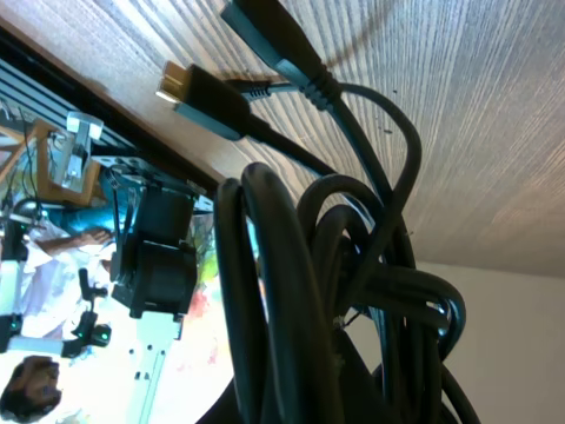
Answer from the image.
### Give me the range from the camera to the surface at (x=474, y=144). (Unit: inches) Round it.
roughly 11 in

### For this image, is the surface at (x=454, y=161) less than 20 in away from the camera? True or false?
true

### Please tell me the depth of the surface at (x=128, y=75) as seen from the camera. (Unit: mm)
roughly 274 mm

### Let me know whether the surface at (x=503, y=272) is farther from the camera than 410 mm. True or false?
true

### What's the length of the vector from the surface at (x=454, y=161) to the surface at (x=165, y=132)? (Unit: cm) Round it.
roughly 26 cm

